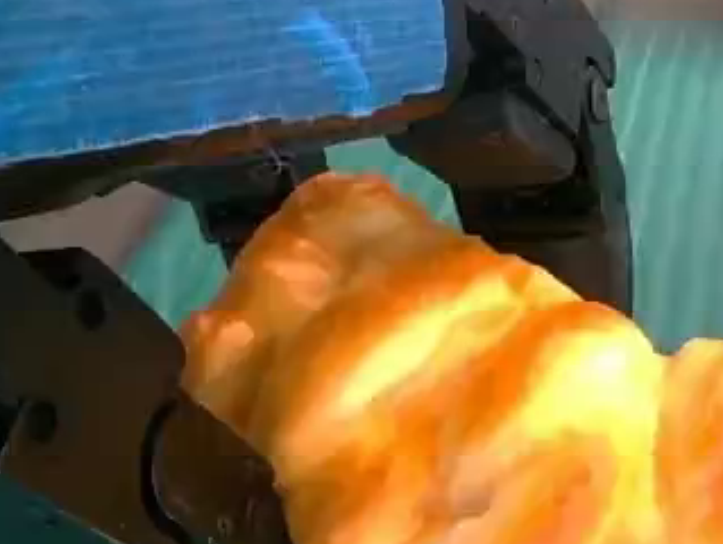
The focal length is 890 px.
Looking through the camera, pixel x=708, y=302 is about 239 millimetres away.
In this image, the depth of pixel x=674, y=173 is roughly 278 millimetres.
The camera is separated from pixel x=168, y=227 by 286 millimetres.
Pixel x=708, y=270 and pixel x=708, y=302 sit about 12 millimetres from each other.
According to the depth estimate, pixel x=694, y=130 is 293 millimetres from the camera.
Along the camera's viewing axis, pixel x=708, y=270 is 247 millimetres out.
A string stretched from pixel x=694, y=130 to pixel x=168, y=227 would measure 177 millimetres.
